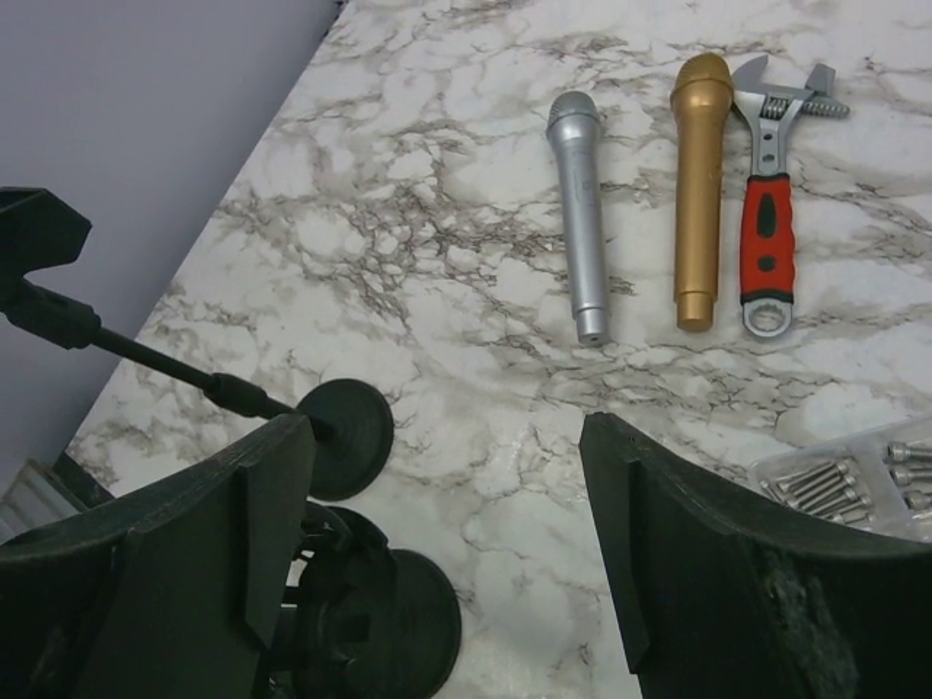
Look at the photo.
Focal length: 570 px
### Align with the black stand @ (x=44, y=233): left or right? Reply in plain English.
Relative to the gripper, the black stand @ (x=44, y=233) is on the left.

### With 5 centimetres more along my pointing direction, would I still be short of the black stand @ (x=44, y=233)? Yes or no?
Yes

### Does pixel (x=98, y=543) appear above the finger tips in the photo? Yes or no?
No.

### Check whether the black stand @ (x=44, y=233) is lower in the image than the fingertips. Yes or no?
No.

